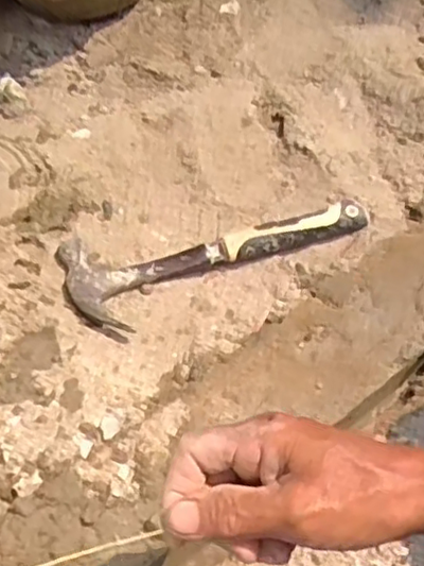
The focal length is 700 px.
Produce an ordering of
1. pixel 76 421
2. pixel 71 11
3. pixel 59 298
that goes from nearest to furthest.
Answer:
pixel 76 421 < pixel 59 298 < pixel 71 11

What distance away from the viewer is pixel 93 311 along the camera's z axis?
2.123ft

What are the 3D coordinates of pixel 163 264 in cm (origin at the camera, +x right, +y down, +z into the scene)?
(-4.4, -1.7, 66.3)

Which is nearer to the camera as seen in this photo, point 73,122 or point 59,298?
point 59,298

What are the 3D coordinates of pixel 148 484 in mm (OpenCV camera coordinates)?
(-48, 157, 552)

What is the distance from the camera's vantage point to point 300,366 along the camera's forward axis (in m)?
0.613

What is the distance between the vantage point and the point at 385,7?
869 mm

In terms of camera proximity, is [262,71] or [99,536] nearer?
[99,536]

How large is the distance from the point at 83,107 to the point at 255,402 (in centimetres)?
38.3

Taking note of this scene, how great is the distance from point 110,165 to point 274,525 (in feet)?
1.580

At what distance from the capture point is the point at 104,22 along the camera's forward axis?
82.3 centimetres

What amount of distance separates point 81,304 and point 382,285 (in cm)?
28.2

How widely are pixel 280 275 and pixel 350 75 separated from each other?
0.291 m

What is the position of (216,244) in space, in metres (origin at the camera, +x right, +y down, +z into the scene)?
(0.005, -0.037, 0.667)

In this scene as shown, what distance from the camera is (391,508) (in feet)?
1.079

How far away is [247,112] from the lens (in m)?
0.754

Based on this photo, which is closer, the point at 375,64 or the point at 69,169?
the point at 69,169

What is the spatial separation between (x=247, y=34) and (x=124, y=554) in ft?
1.996

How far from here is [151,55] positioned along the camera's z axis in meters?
0.821

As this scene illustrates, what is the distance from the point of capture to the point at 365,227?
2.248ft

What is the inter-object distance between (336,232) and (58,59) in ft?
1.222

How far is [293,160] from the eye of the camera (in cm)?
72.3

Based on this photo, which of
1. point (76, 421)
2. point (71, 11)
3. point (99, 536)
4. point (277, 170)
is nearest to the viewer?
point (99, 536)
